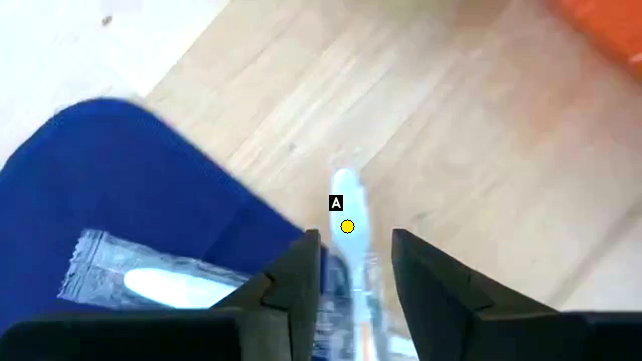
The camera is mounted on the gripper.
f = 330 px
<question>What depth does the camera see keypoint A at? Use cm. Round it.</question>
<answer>Approx. 14 cm.</answer>
